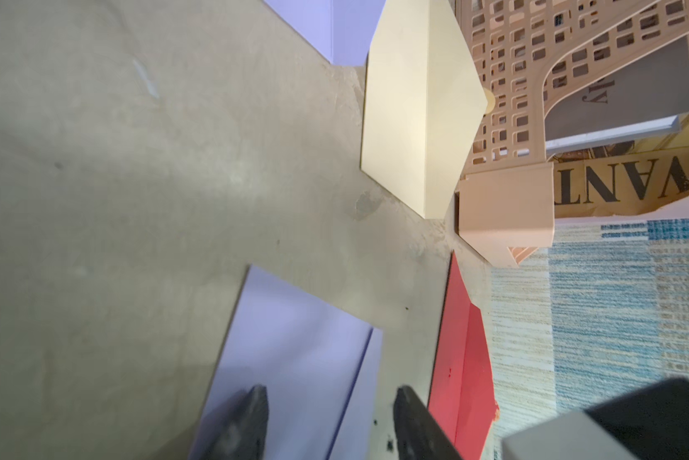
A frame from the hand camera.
[request] Would it be a mistake to say the cream envelope at 425,94 is farther from the camera than the purple envelope at 298,347?
[reply] no
[request] If two balls were rolled at equal speed straight from the camera, one to the purple envelope at 298,347 and one to the cream envelope at 425,94, which object would be hit later, the cream envelope at 425,94 or the purple envelope at 298,347?
[reply] the cream envelope
[request] In a mirror-image copy of the picture, is the cream envelope at 425,94 farther right than the purple envelope at 298,347?
[reply] no
[request] After rotating the frame by 180°, which direction from the cream envelope at 425,94, left or right, would you look to find the purple envelope at 298,347?
[reply] right
